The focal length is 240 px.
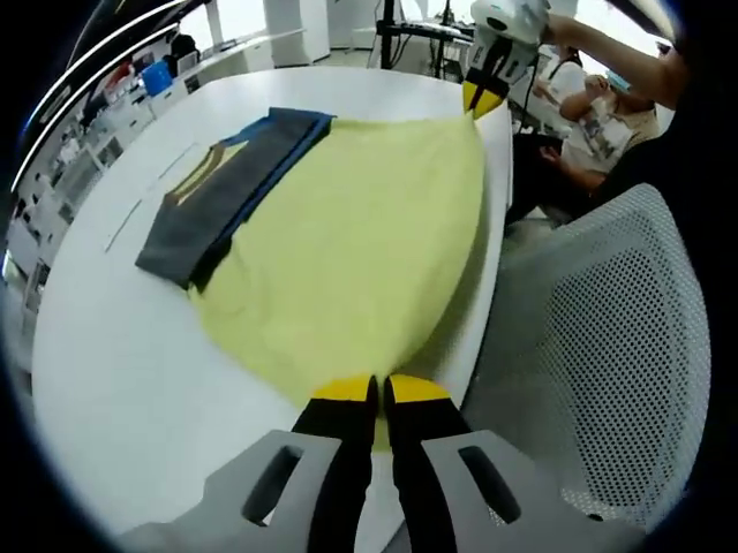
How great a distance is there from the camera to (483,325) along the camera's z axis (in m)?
0.192

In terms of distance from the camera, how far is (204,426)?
0.455 ft

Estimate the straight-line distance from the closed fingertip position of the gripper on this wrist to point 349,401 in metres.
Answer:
0.042

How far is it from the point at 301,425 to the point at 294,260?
0.167m

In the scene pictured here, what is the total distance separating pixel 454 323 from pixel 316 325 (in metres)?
0.112

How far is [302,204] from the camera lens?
246 millimetres

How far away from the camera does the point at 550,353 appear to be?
0.149 metres

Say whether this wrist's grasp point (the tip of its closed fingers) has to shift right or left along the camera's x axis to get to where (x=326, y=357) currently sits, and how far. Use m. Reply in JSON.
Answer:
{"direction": "left", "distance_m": 0.037}

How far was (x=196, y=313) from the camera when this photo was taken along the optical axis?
0.186 metres

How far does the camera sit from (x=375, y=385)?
0.357 ft

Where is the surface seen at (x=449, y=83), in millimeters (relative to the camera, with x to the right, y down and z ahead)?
(171, -464, 457)

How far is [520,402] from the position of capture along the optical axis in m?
0.151

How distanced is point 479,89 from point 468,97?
18mm

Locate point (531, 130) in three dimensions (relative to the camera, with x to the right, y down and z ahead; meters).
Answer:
(1.002, -0.931, 1.196)

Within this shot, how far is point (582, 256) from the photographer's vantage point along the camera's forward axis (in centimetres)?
14.1

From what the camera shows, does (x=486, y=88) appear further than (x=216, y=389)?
Yes

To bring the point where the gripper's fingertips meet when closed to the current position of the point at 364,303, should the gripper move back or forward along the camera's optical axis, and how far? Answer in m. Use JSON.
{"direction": "forward", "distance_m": 0.067}

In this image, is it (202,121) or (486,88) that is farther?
(202,121)

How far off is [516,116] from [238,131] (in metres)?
1.679

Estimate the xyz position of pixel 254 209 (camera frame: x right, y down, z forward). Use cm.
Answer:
(-14.1, -7.0, 24.4)

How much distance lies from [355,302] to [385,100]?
1.284 ft

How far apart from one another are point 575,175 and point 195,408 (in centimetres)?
112.1

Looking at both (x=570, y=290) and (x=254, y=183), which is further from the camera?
(x=254, y=183)

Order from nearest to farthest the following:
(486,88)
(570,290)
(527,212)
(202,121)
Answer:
(570,290)
(486,88)
(202,121)
(527,212)

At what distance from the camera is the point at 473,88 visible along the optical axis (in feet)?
0.716

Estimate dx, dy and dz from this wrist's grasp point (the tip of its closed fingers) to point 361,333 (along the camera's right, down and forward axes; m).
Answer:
(-0.011, -0.004, 0.054)

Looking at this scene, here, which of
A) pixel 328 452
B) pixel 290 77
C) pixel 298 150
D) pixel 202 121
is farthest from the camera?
pixel 290 77
